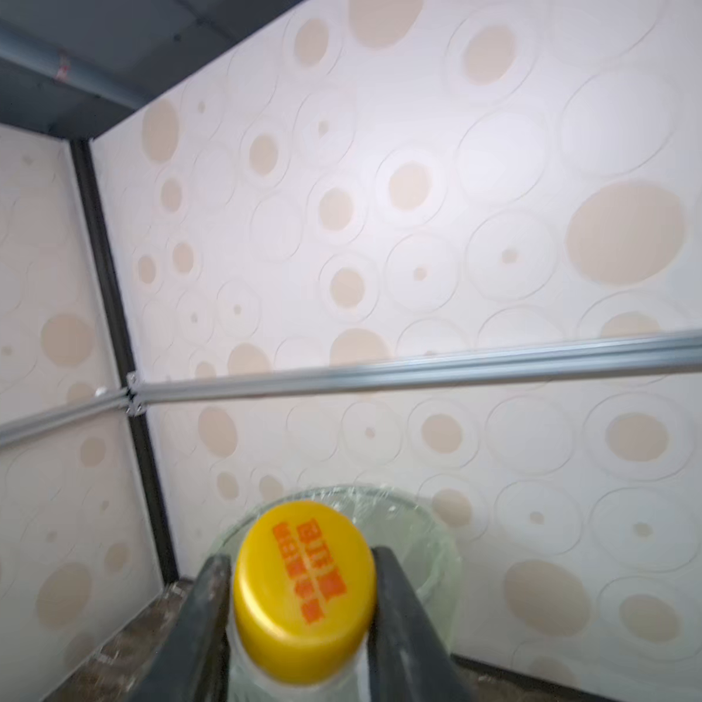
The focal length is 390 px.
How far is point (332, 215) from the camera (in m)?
0.60
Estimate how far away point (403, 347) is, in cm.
58.6
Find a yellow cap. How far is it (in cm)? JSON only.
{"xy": [306, 564], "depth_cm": 7.9}
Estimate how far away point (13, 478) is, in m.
0.70
